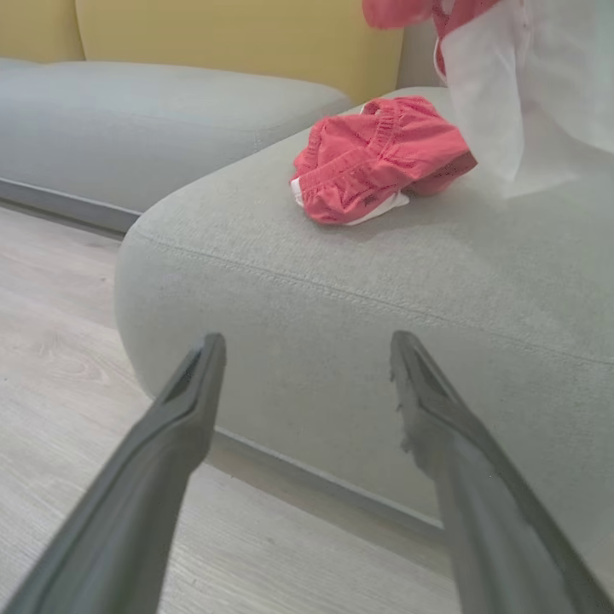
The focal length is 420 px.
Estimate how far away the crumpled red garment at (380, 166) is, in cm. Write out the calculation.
Actual span ≈ 9.8 cm
Edge pixels: (359, 112), (396, 206)
Apparent span = √((396 − 359)² + (206 − 112)²) = 101 px
Distance = focal length × actual span / apparent span = 420 × 9.8 / 101 = 40.8 cm
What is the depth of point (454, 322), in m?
0.349
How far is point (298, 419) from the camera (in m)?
0.446
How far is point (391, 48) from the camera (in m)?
1.217
